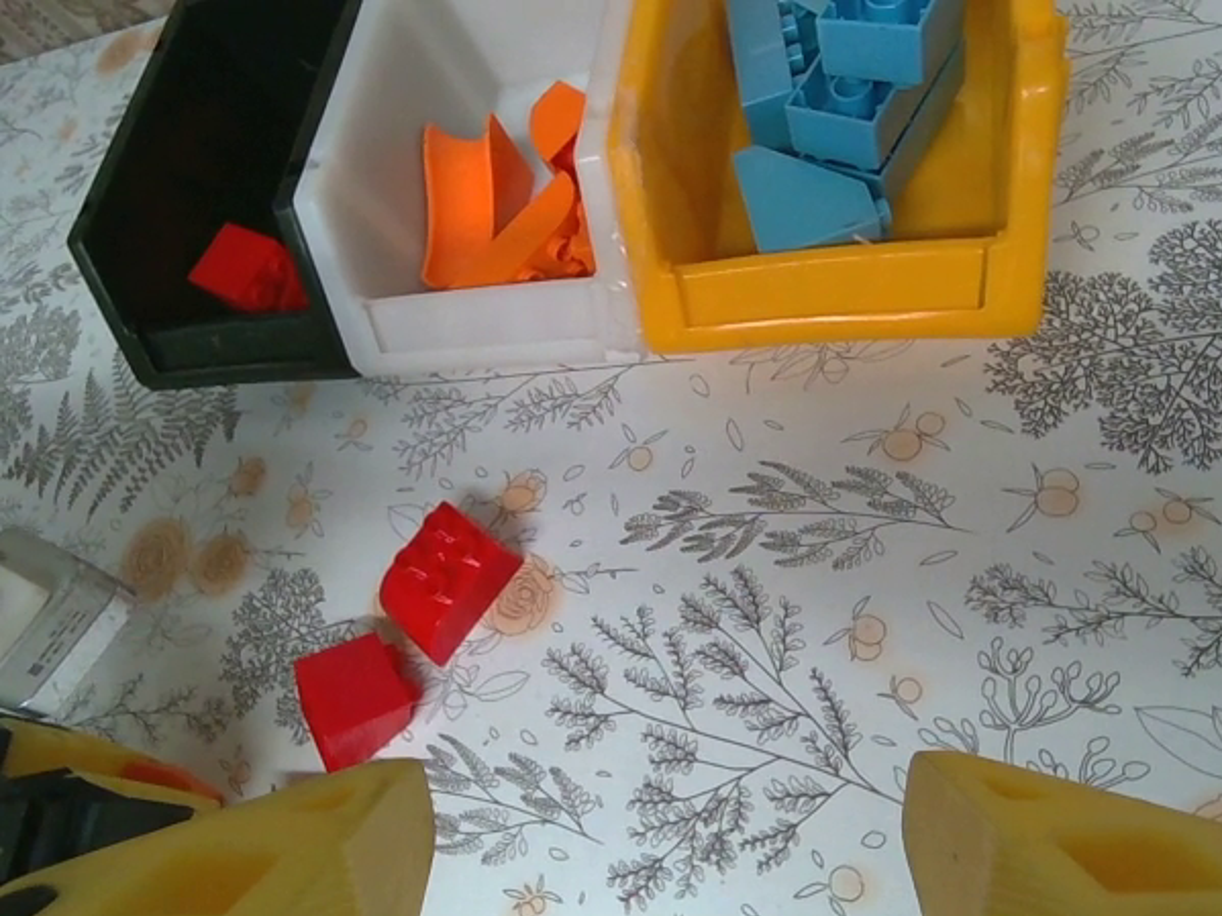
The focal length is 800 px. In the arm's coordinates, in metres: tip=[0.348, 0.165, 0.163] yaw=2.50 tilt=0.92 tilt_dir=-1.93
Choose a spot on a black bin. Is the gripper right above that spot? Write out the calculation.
Black bin: pixel (143, 225)
Where the gripper would land: (851, 826)
Error right in the image ~ -0.262 m
Error up in the image ~ 0.244 m
Image right, in the arm's axes = (cos(yaw), sin(yaw)) = (cos(2.50), sin(2.50)) = (-0.801, 0.598)
Image up, in the arm's axes = (-sin(yaw), cos(yaw)) = (-0.598, -0.801)
Move = error right * image right + error up * image up = -0.262 * (-0.801, 0.598) + 0.244 * (-0.598, -0.801) = (0.064, -0.352) m
Goal = tip + move = (0.348, 0.165) + (0.064, -0.352) = (0.412, -0.187) m
Length of the move = sqrt(0.064**2 + (-0.352)**2) = 0.358 m
Lined up (within 0.02 m)? 0.358 >= 0.02, so no
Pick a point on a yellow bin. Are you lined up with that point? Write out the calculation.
Yellow bin: pixel (837, 288)
Where the gripper would land: (851, 826)
Error right in the image ~ 0.019 m
Error up in the image ~ 0.144 m
Image right, in the arm's axes = (cos(yaw), sin(yaw)) = (cos(2.50), sin(2.50)) = (-0.801, 0.598)
Image up, in the arm's axes = (-sin(yaw), cos(yaw)) = (-0.598, -0.801)
Move = error right * image right + error up * image up = 0.019 * (-0.801, 0.598) + 0.144 * (-0.598, -0.801) = (-0.101, -0.104) m
Goal = tip + move = (0.348, 0.165) + (-0.101, -0.104) = (0.247, 0.061) m
Length of the move = sqrt((-0.101)**2 + (-0.104)**2) = 0.145 m
Lined up (within 0.02 m)? 0.145 >= 0.02, so no
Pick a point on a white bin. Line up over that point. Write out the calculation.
White bin: pixel (388, 184)
Where the gripper would land: (851, 826)
Error right in the image ~ -0.141 m
Error up in the image ~ 0.232 m
Image right, in the arm's axes = (cos(yaw), sin(yaw)) = (cos(2.50), sin(2.50)) = (-0.801, 0.598)
Image up, in the arm's axes = (-sin(yaw), cos(yaw)) = (-0.598, -0.801)
Move = error right * image right + error up * image up = -0.141 * (-0.801, 0.598) + 0.232 * (-0.598, -0.801) = (-0.026, -0.270) m
Goal = tip + move = (0.348, 0.165) + (-0.026, -0.270) = (0.322, -0.105) m
Length of the move = sqrt((-0.026)**2 + (-0.270)**2) = 0.271 m
Lined up before moving (within 0.02 m)? 0.271 >= 0.02, so no
